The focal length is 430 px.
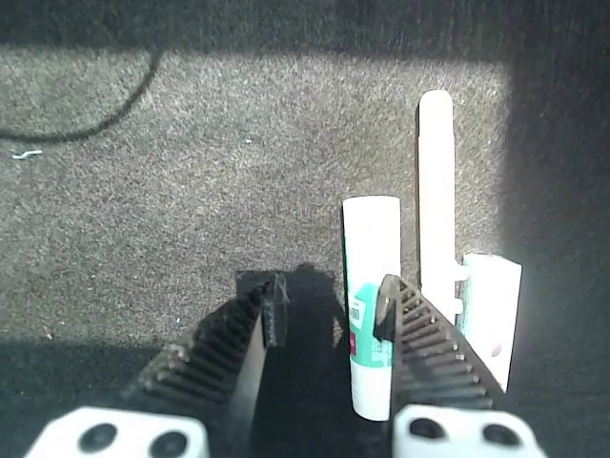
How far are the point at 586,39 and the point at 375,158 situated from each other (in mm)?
90

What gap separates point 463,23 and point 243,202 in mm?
106

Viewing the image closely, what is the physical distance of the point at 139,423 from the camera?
0.073 m

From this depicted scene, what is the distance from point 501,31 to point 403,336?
0.124 metres

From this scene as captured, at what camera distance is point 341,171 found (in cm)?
16.6

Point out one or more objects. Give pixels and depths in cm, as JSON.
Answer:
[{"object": "white pen", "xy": [436, 172], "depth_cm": 15.6}, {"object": "white tube", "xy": [371, 248], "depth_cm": 14.8}, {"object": "white block", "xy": [496, 297], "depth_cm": 15.6}]

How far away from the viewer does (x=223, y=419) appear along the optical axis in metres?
0.080

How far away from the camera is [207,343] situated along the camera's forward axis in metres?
0.103

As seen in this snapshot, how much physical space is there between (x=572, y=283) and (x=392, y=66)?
0.112 metres

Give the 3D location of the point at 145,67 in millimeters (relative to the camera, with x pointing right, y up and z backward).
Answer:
(-62, 59, -157)

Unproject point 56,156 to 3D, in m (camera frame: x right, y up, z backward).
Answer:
(-0.097, 0.027, -0.160)

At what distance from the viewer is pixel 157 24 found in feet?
0.508

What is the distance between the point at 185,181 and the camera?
0.536ft

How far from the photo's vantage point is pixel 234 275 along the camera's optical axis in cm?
17.0

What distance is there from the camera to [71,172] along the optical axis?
16.1 centimetres
